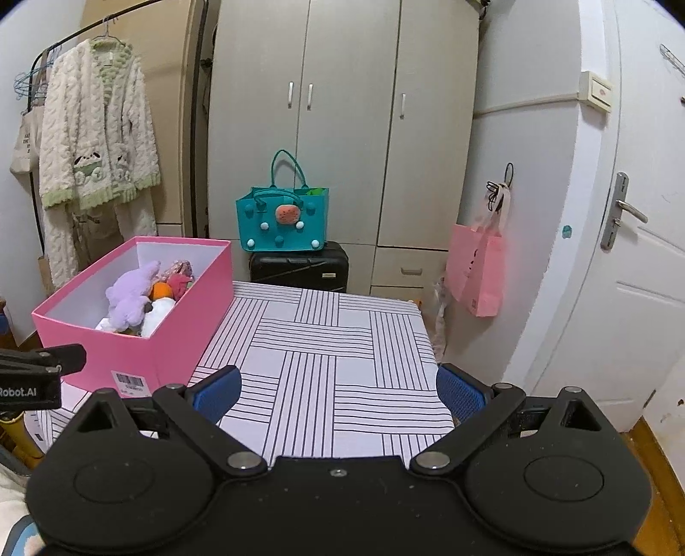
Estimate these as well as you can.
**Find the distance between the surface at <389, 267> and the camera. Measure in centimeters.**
140.7 centimeters, roughly.

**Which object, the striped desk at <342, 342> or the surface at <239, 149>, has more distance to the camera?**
Farther: the surface at <239, 149>

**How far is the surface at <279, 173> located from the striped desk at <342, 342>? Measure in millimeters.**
roughly 899 millimeters

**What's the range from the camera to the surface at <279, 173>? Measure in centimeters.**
116.1 centimeters or so.

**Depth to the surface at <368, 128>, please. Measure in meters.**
Depth: 1.107 meters.

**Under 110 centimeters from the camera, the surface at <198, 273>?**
yes

